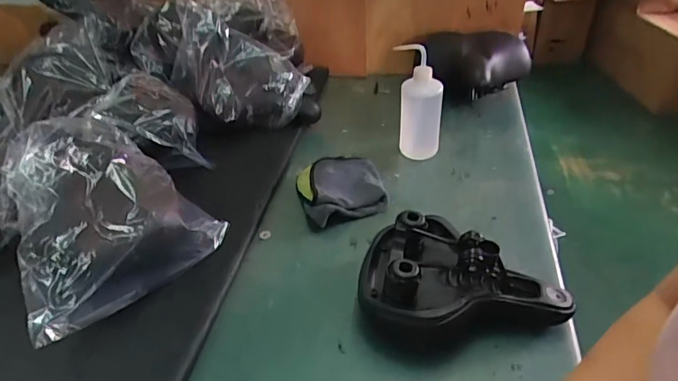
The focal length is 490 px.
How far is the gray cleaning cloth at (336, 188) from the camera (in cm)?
82.9
